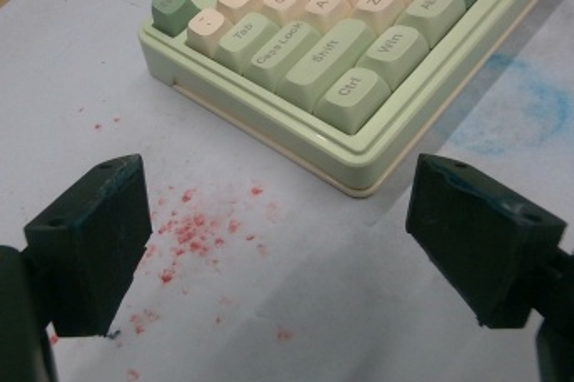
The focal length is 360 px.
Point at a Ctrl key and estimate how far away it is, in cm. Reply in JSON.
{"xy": [359, 92], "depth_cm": 12.2}
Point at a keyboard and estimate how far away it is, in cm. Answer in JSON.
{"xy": [332, 75], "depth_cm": 13.2}
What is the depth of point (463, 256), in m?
0.083
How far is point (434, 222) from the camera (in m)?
0.093
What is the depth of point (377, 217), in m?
0.130
